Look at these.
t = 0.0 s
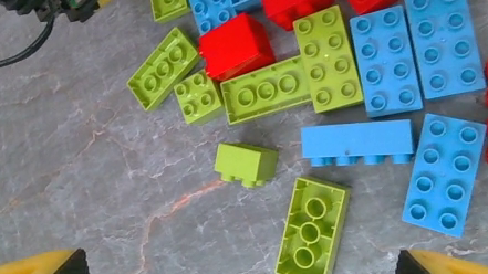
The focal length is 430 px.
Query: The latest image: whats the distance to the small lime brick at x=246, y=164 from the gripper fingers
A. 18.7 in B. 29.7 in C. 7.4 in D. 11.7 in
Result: C
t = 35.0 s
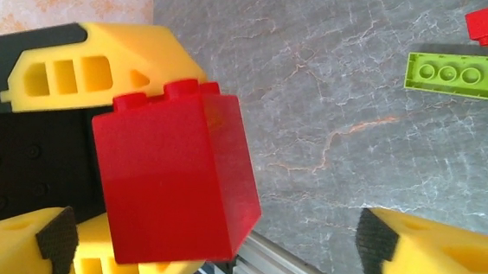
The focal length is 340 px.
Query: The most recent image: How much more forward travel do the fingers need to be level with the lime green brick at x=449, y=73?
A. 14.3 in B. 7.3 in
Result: B
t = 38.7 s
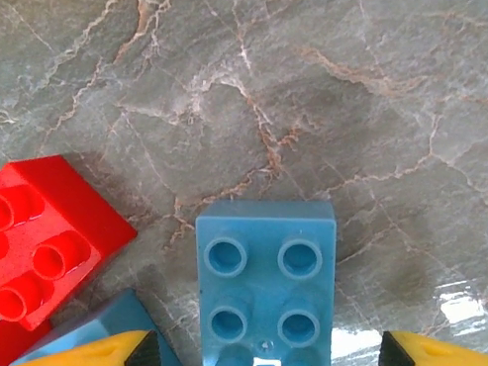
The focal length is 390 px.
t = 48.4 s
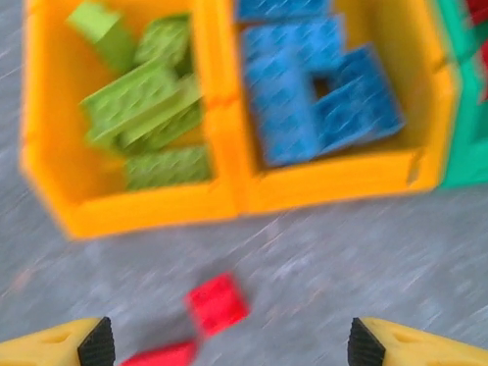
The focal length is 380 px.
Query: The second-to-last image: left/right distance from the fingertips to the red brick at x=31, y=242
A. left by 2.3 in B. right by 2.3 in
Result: A
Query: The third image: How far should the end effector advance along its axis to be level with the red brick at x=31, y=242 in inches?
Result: 0.5 in
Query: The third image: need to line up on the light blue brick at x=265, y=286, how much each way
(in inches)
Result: Left by 0.0 in, then up by 0.6 in
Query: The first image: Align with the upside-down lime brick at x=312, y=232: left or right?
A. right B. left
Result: A
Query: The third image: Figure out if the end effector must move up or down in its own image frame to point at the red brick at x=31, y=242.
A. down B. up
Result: B
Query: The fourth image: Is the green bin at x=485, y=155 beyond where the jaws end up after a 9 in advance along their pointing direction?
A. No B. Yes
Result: A
